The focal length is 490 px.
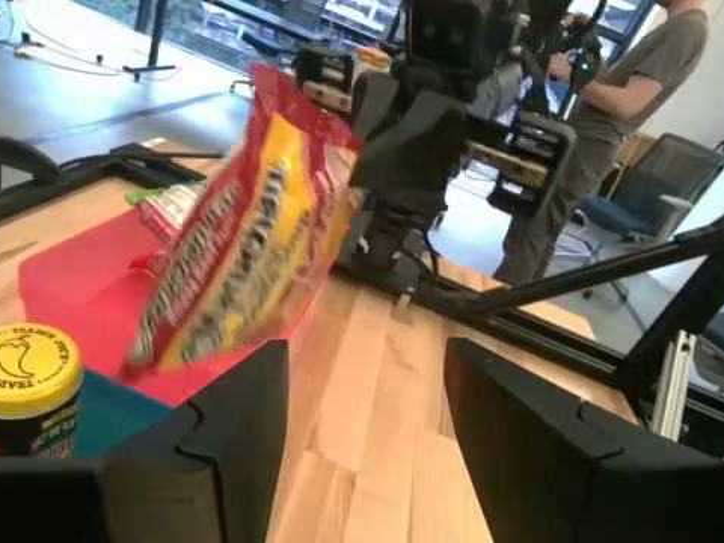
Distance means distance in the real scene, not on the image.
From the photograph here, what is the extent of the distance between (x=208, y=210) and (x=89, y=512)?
16.8 centimetres

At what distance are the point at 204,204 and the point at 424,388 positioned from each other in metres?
0.356

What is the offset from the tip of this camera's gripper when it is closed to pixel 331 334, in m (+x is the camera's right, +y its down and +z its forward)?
(-0.036, 0.045, 0.401)

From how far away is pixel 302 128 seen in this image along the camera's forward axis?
0.663 ft

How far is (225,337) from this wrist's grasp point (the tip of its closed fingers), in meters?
0.121

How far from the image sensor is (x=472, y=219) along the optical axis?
3.652 metres

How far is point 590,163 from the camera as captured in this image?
1833mm

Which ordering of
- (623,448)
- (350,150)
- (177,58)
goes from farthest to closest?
(177,58) → (350,150) → (623,448)

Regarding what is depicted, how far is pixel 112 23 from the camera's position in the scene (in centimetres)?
436.5

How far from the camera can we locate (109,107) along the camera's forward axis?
121.54 inches

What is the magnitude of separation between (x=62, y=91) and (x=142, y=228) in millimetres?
3309

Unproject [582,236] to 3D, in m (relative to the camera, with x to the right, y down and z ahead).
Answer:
(1.565, -0.252, 3.573)

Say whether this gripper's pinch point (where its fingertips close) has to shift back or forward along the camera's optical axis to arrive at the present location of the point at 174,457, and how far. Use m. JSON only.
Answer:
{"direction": "back", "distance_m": 0.054}

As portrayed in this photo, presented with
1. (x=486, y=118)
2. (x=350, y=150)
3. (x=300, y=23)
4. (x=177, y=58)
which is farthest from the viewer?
(x=177, y=58)

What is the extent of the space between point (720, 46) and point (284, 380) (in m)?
4.532

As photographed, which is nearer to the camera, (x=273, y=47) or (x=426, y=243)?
(x=426, y=243)

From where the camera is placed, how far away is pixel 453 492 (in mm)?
391

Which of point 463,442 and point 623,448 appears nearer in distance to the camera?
point 623,448

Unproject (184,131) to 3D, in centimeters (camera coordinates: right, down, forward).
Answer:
(-118.4, -93.2, 319.2)

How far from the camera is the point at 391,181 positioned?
275 mm

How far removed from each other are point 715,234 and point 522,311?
0.230 metres

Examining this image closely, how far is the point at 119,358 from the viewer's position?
32.2cm

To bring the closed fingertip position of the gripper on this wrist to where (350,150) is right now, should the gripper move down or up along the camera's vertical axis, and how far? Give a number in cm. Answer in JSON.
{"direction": "up", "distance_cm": 8.0}

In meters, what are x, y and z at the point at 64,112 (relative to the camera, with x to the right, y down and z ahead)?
(-1.772, -0.949, 2.786)

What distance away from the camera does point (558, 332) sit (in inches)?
26.30

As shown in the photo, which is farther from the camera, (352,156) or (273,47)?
(273,47)

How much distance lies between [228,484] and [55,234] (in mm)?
510
